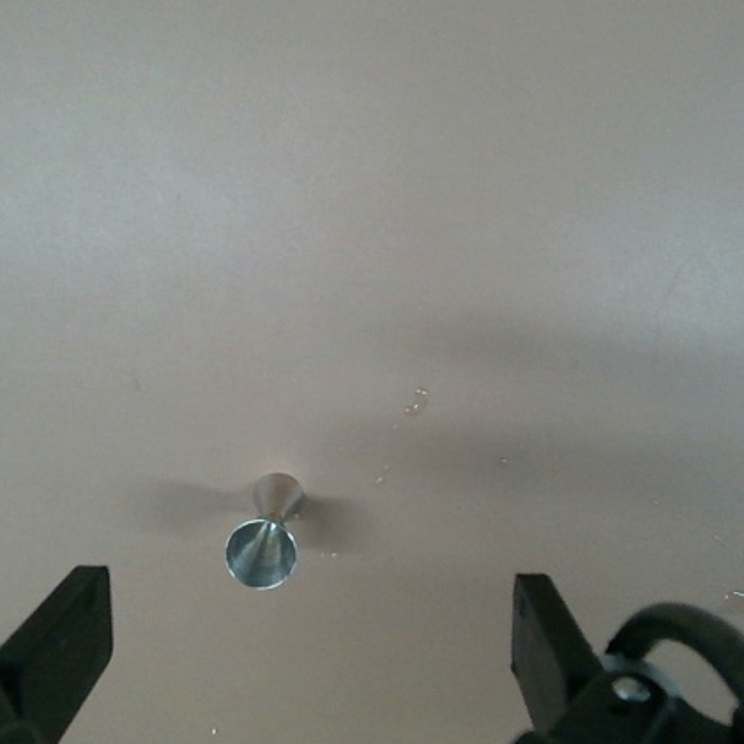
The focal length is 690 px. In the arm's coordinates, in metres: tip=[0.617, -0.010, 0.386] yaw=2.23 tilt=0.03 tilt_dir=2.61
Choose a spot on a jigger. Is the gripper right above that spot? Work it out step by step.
Jigger: pixel (262, 555)
Where the gripper would land: (331, 385)
Error right in the image ≈ -0.048 m
Error up in the image ≈ -0.102 m
Image right, in the arm's axes = (cos(yaw), sin(yaw)) = (cos(2.23), sin(2.23)) = (-0.612, 0.790)
Image up, in the arm's axes = (-sin(yaw), cos(yaw)) = (-0.790, -0.612)
Move = error right × image right + error up × image up = -0.048 × (-0.612, 0.790) + (-0.102) × (-0.790, -0.612) = (0.110, 0.025) m
Goal = tip + move = (0.617, -0.010) + (0.110, 0.025) = (0.727, 0.015) m
Distance to move = √(0.110² + 0.025²) = 0.113 m
Lined up (within 0.02 m)? 0.113 ≥ 0.02, so no
